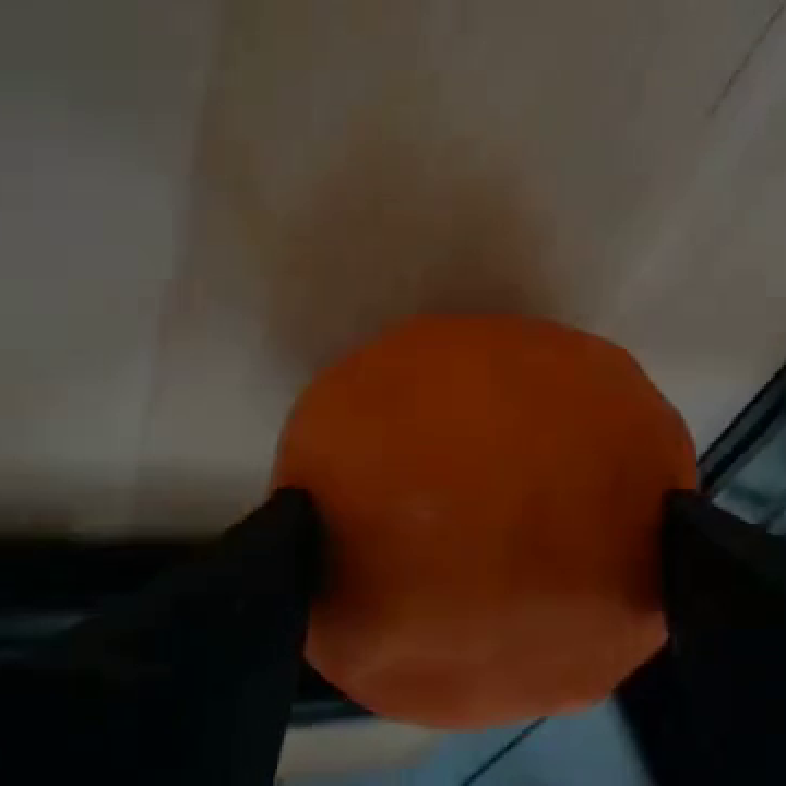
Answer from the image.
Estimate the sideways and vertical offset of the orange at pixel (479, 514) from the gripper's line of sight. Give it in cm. left by 0.2cm; up by 0.8cm
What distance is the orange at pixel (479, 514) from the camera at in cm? approximately 9.6cm
